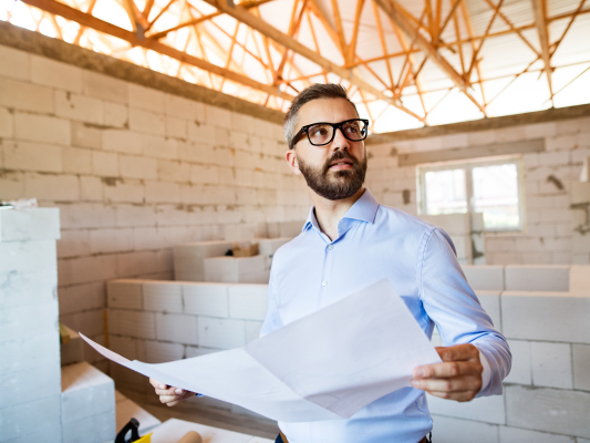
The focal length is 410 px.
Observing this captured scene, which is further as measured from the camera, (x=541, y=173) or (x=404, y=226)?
(x=541, y=173)

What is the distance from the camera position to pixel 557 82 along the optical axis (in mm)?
7873

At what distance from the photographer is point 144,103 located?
5.38 meters

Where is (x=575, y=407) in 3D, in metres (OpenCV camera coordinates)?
(1.63, 1.08, 2.35)

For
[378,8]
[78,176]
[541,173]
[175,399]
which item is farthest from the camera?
[541,173]

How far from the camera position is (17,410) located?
2.42m

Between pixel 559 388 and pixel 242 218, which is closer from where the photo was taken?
pixel 559 388

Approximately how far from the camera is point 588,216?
5147 mm

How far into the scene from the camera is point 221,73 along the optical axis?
19.7 feet

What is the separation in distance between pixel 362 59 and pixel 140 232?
542cm

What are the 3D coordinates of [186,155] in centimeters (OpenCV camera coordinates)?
(-154, -94, 596)

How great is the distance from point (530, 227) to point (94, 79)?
26.1 ft

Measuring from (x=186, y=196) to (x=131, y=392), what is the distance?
2.66 m

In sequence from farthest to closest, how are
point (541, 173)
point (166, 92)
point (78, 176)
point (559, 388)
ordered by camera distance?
point (541, 173) > point (166, 92) > point (78, 176) > point (559, 388)

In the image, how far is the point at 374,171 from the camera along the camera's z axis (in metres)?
9.80

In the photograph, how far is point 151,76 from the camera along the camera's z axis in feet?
17.7

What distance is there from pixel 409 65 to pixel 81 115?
5.97m

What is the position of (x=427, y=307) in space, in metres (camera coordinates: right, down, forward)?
(0.32, 0.21, 0.99)

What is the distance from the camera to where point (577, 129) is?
7634mm

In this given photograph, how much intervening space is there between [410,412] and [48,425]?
2429mm

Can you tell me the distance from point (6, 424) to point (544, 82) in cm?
941

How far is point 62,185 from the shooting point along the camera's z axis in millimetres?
4460

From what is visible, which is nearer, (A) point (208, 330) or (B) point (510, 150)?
(A) point (208, 330)
